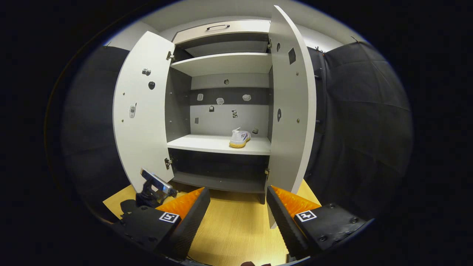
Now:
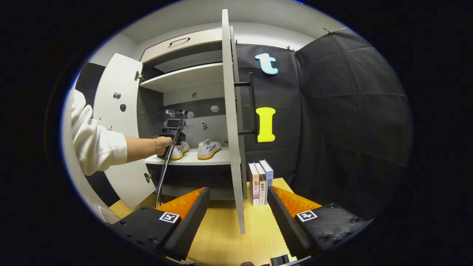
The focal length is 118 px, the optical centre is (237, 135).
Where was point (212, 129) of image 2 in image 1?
[242, 118]
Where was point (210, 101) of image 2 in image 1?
[242, 90]
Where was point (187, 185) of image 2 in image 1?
[210, 174]
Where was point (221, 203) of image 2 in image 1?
[242, 195]
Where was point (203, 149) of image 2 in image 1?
[238, 136]
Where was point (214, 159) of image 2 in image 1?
[246, 149]
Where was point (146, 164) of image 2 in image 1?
[168, 149]
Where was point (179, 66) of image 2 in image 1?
[210, 52]
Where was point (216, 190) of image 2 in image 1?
[240, 181]
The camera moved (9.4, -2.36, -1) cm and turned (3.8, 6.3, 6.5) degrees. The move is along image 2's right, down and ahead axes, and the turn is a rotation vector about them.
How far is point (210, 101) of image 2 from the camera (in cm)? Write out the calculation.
Same point in image 1: (242, 90)
Lens distortion: too large to triangulate
Estimated depth ≈ 68.2 cm
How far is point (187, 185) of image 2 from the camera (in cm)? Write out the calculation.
Same point in image 1: (210, 174)
Lens distortion: too large to triangulate
Estimated depth ≈ 55.9 cm
